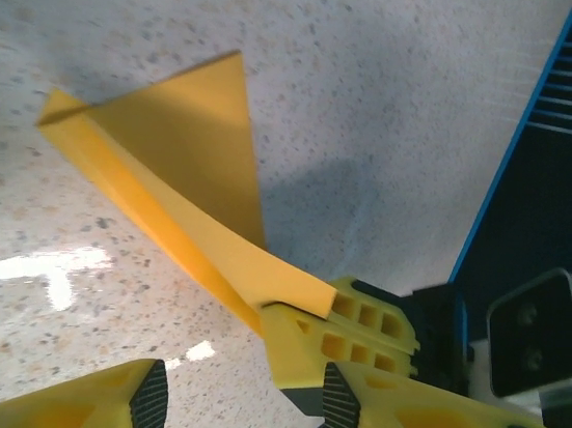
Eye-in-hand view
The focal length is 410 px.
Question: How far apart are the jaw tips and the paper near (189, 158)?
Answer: roughly 0.092 m

